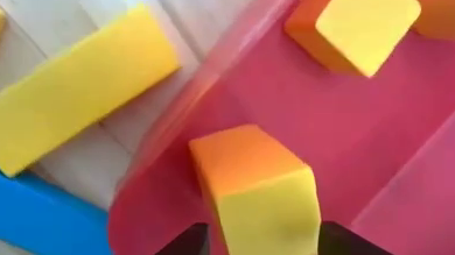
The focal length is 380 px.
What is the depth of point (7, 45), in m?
0.134
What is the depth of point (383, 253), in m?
0.084
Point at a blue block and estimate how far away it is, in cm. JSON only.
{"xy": [16, 209], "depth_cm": 14.1}
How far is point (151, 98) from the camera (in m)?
0.152
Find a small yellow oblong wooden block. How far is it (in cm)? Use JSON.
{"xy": [258, 181], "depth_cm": 10.8}
